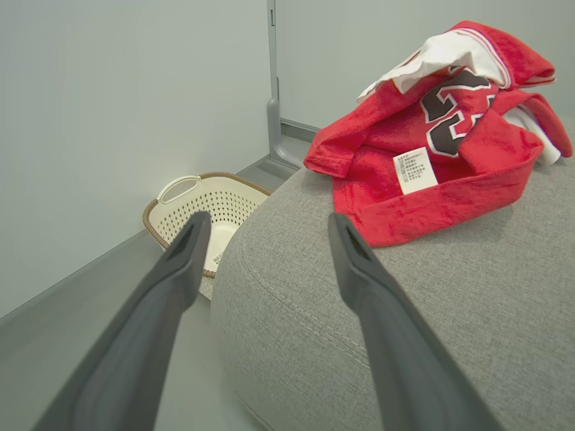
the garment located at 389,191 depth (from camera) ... 0.255 m.
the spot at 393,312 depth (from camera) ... 0.071 m.
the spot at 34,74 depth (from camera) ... 0.375 m.
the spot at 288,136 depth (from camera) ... 1.175 m.
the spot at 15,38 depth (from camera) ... 0.340 m.
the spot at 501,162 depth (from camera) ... 0.223 m.
